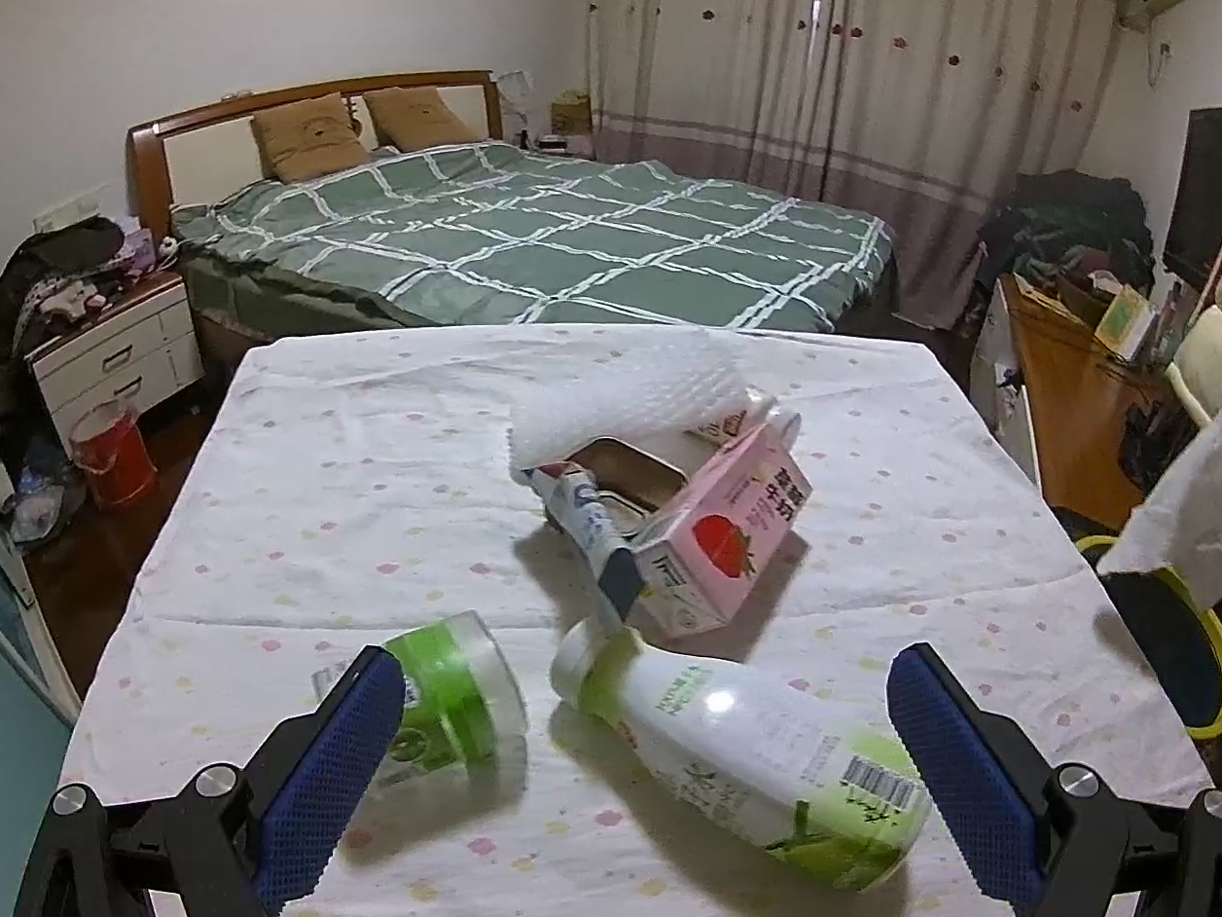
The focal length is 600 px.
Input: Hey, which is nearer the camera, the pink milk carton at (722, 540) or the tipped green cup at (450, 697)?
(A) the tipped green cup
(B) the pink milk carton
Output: (A) the tipped green cup
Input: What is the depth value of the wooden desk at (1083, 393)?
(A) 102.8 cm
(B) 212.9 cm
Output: (A) 102.8 cm
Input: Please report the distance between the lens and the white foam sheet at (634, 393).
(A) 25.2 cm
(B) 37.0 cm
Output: (B) 37.0 cm
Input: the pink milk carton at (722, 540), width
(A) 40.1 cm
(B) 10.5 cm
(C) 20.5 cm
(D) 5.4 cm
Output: (D) 5.4 cm
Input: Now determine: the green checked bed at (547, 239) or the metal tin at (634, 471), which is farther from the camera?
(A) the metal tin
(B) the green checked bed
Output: (B) the green checked bed
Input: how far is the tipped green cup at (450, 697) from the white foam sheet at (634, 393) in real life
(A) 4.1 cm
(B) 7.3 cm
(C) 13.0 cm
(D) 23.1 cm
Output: (D) 23.1 cm
